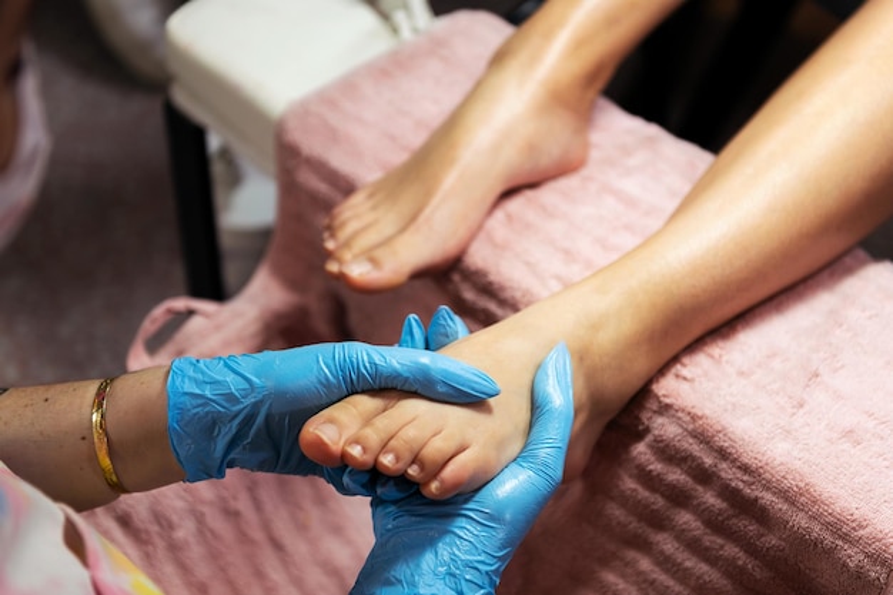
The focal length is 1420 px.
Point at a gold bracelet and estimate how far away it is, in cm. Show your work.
Position in the image: (103, 437)
Edges: (100, 383), (111, 488)
Size in the image = sqrt((111 - 100)**2 + (488 - 383)**2) = 106 px
Real size ~ 5.6 cm
Depth = focal length * real size / size in the image = 1420 * 5.6 / 106 = 75.0 cm
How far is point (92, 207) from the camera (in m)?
1.428
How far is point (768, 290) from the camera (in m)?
0.817
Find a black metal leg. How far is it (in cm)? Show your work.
Position in the image: (194, 204)
Edges: (169, 100), (208, 298)
Size in the image = sqrt((208 - 169)**2 + (298 - 100)**2) = 202 px
Real size ~ 16.4 cm
Depth = focal length * real size / size in the image = 1420 * 16.4 / 202 = 115.3 cm
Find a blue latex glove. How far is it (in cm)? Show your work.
Position in the image: (287, 397)
Edges: (170, 425), (484, 374)
Size in the image = sqrt((484 - 170)**2 + (425 - 374)**2) = 318 px
Real size ~ 16.5 cm
Depth = focal length * real size / size in the image = 1420 * 16.5 / 318 = 73.7 cm
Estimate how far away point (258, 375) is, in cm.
73.5
